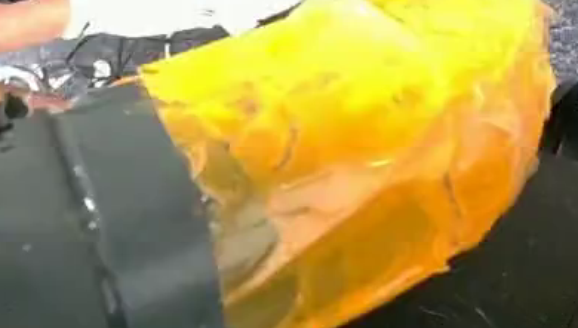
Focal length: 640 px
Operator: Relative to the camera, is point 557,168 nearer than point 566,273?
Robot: no
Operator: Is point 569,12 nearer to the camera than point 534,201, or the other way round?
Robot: point 534,201
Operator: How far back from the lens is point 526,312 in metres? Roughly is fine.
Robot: 0.13
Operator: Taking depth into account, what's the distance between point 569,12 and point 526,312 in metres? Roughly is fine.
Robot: 0.60
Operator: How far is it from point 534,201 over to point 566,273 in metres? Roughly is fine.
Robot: 0.03
